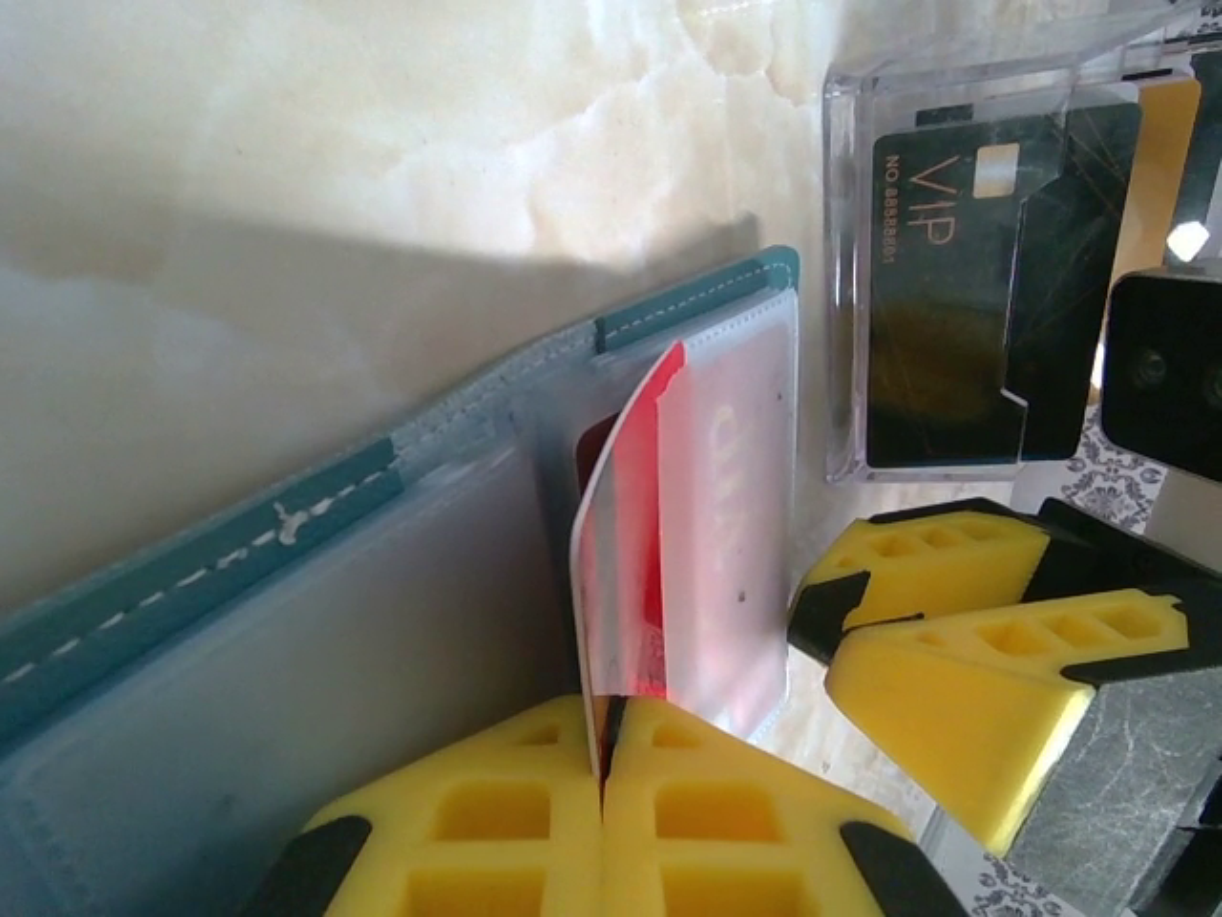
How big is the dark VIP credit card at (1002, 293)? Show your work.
Real size ≈ 8.5 cm
Edges: (999, 462), (1006, 118)
Size in the image = √((1006 − 999)² + (462 − 118)²) = 344 px
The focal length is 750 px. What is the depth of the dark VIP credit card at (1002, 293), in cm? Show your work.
Depth = focal length × real size ÷ size in the image = 750 × 8.5 ÷ 344 = 18.5 cm
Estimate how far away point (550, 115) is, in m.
0.095
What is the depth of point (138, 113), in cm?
5.7
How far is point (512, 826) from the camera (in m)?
0.072
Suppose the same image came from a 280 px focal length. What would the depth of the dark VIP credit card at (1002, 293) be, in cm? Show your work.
Depth = focal length × real size ÷ size in the image = 280 × 8.5 ÷ 344 = 6.9 cm
